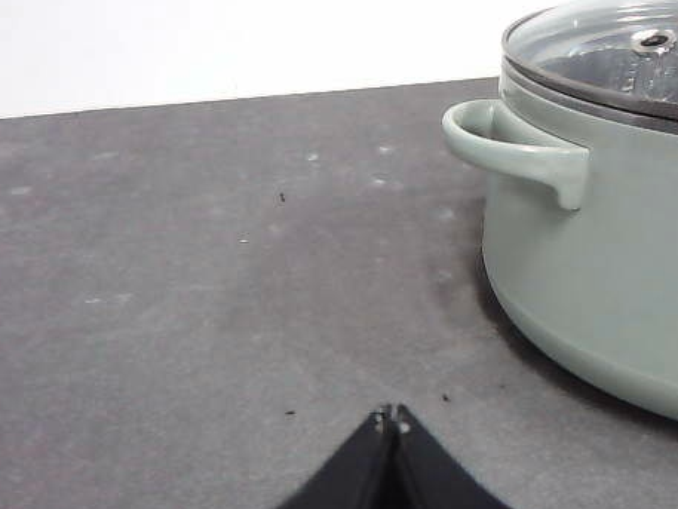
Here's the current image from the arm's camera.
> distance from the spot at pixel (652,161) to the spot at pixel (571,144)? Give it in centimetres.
3.2 cm
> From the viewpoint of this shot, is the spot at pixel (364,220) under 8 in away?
no
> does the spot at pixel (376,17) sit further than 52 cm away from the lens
yes
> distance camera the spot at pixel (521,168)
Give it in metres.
0.251 m
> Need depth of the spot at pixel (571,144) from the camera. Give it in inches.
9.8 in
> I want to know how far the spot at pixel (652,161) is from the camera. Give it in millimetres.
225 mm
